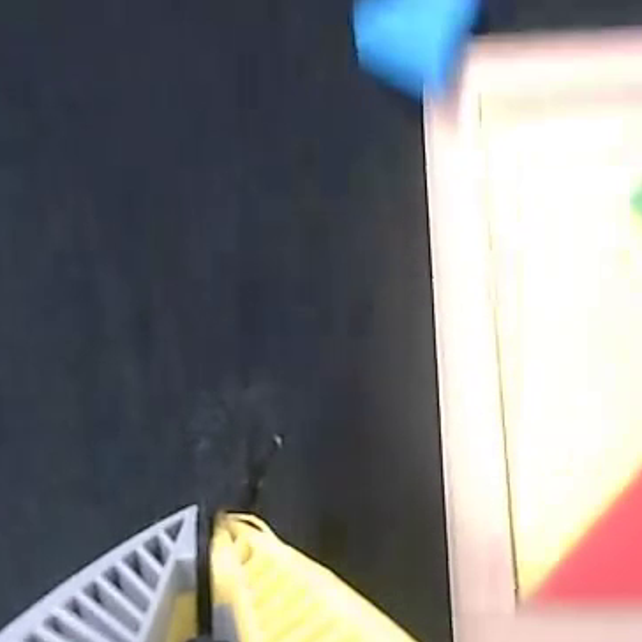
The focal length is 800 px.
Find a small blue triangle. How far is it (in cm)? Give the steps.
Position in the image: (410, 39)
Edge pixels: (357, 47), (462, 47)
Apparent size = 462 - 357 = 105 px
Real size ≈ 2.4 cm
Distance from the camera = focal length * real size / apparent size = 800 * 2.4 / 105 = 18.3 cm
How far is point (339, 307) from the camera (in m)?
0.170
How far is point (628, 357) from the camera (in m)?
0.159
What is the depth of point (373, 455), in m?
0.161
